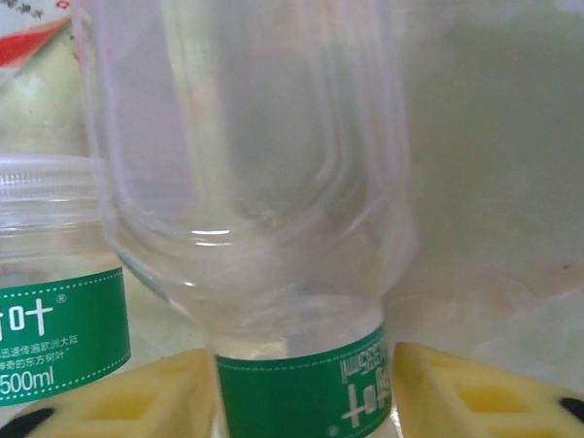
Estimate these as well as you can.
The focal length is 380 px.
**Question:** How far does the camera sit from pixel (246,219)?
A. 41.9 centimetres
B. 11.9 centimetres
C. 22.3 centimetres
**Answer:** B.

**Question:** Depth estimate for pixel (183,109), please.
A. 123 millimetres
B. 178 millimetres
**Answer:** A.

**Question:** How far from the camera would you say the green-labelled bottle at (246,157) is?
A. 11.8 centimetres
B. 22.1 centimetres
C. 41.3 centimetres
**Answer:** A.

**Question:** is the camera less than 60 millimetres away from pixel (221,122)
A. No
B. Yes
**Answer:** A.

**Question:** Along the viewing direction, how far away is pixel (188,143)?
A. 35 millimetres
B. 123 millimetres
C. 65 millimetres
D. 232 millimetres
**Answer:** B.

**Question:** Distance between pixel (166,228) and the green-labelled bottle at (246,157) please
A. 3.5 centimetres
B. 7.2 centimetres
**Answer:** A.

